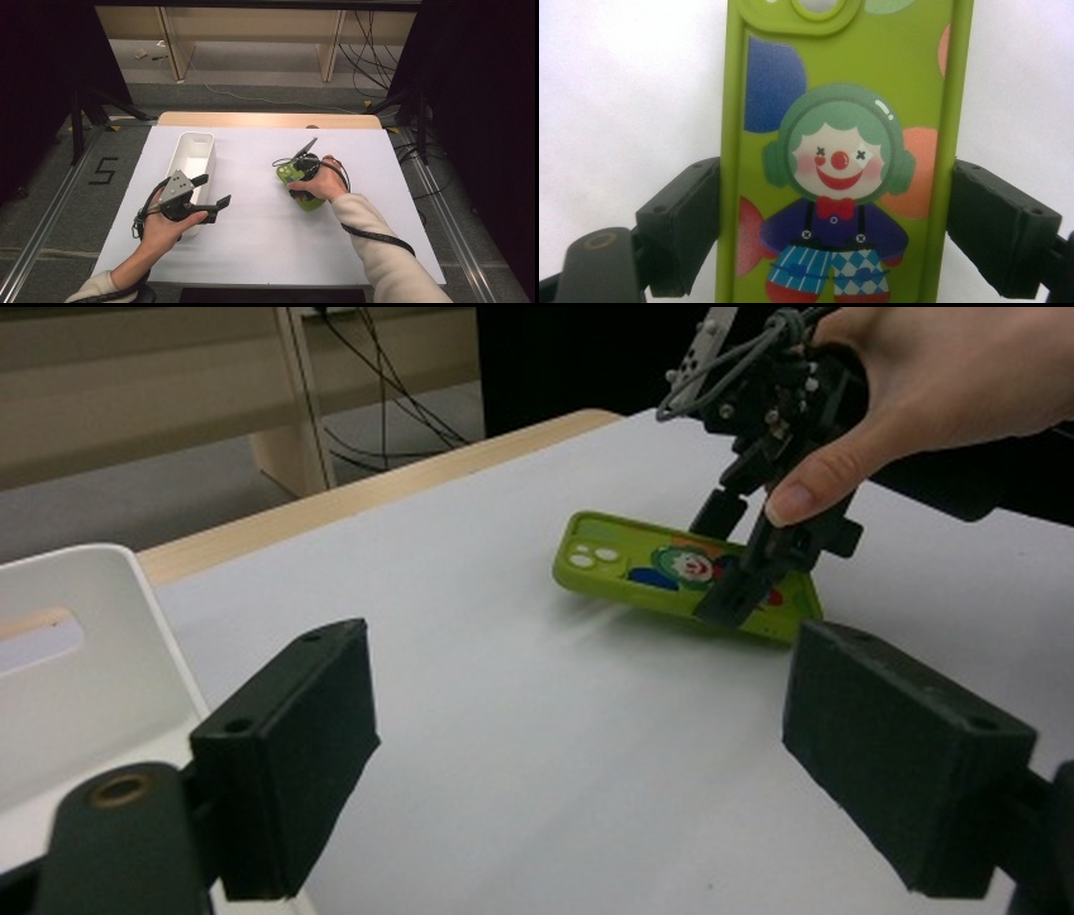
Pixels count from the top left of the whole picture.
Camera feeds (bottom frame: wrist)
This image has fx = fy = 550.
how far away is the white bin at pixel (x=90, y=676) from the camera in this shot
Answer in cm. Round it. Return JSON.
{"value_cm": 24}
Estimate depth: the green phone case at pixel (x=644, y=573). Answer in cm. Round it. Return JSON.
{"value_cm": 32}
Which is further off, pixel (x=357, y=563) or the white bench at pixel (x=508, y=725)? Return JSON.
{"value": "pixel (x=357, y=563)"}
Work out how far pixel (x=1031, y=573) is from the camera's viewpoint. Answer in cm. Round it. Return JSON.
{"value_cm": 39}
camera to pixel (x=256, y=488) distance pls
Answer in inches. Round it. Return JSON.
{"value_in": 78}
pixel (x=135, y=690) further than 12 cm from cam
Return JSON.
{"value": true}
